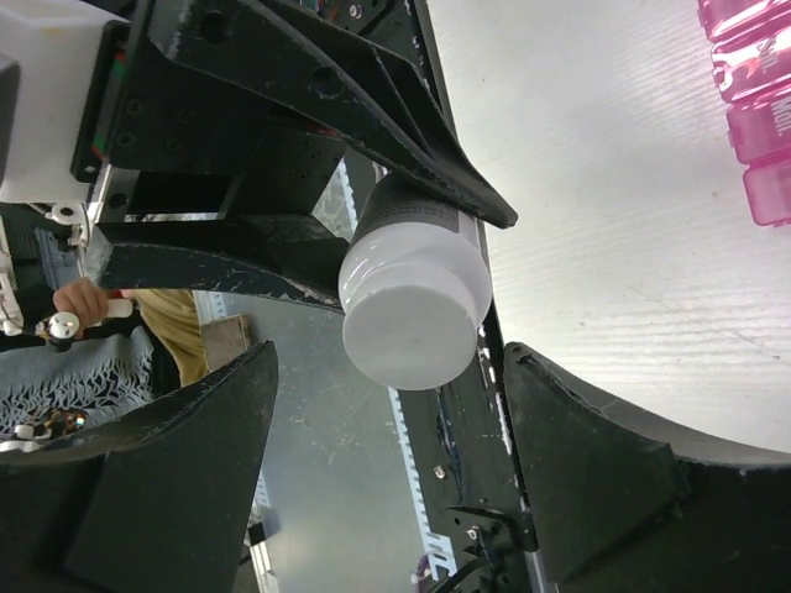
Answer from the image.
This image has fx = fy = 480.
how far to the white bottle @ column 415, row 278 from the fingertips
Approx. 0.032 meters.
